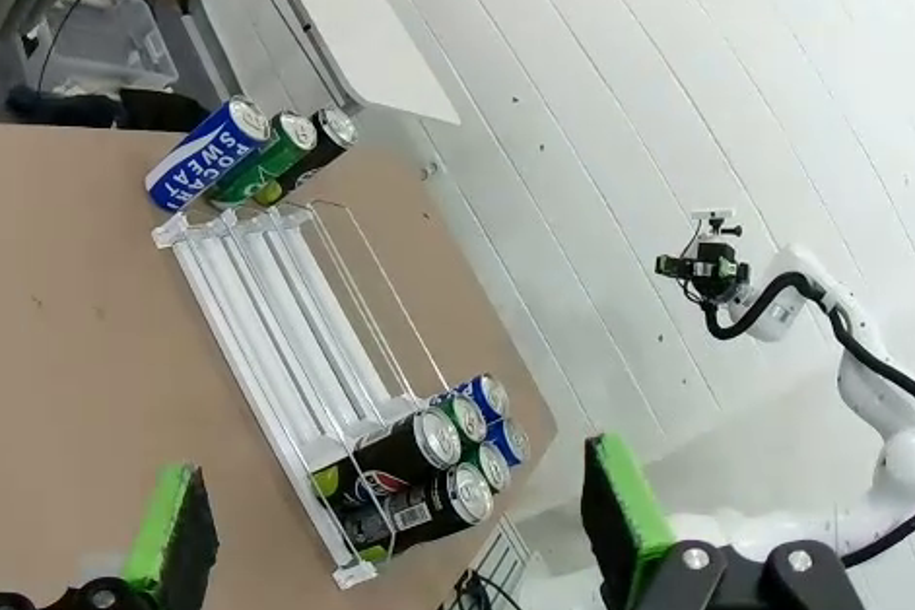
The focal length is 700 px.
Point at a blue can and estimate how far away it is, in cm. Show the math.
Location: (236, 131)
Opposite edges: (190, 134), (224, 176)
Span in the image = √((224 - 190)² + (176 - 134)²) = 54 px
Real span ≈ 5.2 cm
Depth = focal length × real span / span in the image = 700 × 5.2 / 54 = 67.4 cm
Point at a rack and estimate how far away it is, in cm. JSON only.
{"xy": [292, 321], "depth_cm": 73.7}
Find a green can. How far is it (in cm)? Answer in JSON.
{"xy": [292, 140], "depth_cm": 69.0}
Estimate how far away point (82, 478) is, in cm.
44.2
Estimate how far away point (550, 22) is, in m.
2.12
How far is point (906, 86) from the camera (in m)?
1.67
